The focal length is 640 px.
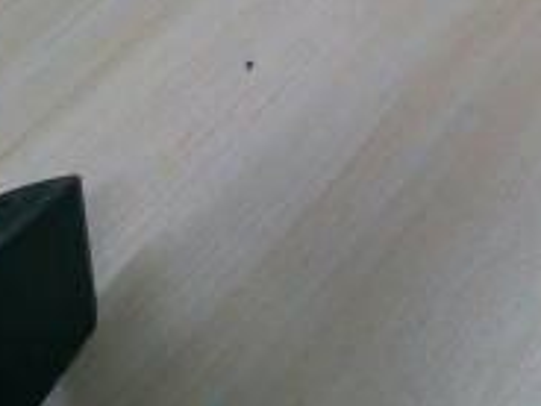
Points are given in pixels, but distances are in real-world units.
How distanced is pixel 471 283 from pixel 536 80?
40 millimetres

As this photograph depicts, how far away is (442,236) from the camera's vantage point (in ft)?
0.33

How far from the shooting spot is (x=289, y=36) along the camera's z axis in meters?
0.12

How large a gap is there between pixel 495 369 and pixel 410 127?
42 mm

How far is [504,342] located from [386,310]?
0.02 m

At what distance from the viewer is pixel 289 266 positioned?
10.3cm

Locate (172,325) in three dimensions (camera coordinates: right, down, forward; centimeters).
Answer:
(-1.5, 1.8, 10.1)

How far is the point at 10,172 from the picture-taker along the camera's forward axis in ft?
0.38

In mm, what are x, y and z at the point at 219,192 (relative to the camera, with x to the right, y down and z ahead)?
(-8, -2, 109)

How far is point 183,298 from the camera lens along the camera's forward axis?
0.336 feet

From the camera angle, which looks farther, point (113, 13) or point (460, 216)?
point (113, 13)

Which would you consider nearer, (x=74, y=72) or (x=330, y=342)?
(x=330, y=342)

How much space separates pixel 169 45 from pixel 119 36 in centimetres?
1.0

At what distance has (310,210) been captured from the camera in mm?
106

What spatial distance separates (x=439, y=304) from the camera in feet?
0.32

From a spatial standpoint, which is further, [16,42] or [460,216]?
[16,42]

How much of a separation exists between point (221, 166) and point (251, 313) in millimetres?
26

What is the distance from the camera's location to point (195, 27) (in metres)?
0.12

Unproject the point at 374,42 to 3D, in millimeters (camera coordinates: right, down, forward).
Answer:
(20, -30, 117)

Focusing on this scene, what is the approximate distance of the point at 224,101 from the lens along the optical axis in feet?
0.38

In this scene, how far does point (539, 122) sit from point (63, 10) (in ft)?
0.30
